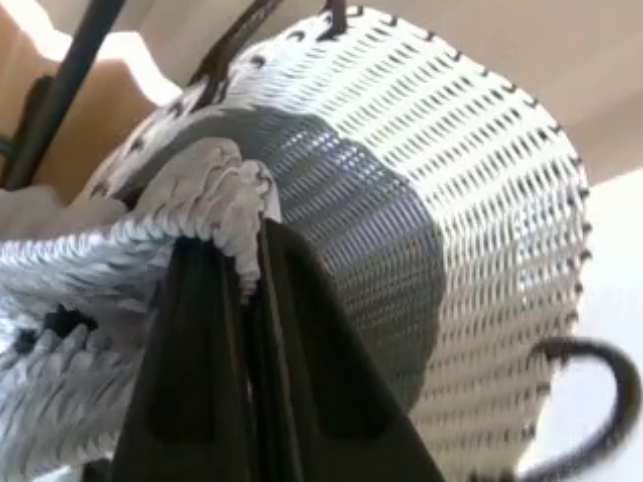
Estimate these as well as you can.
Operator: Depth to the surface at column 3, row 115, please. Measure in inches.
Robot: 26.7 inches
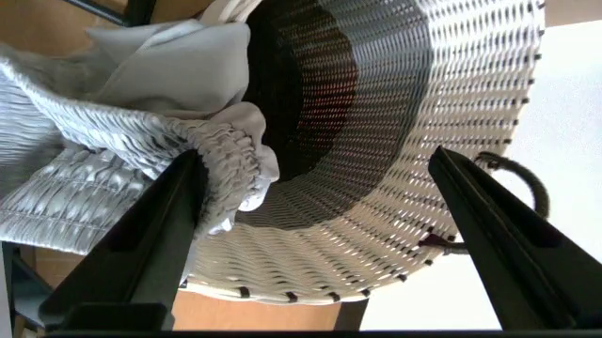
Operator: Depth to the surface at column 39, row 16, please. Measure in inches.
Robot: 16.9 inches
